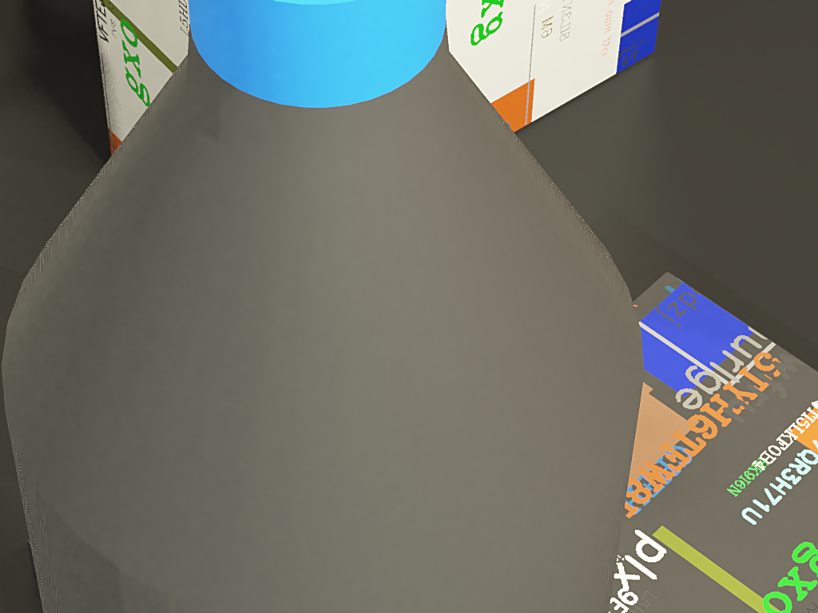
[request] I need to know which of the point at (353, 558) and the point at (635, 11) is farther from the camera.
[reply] point at (635, 11)
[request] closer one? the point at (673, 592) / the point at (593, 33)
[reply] point at (673, 592)
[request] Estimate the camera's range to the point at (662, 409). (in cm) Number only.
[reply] 57.8
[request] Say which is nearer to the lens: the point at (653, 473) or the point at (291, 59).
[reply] point at (291, 59)
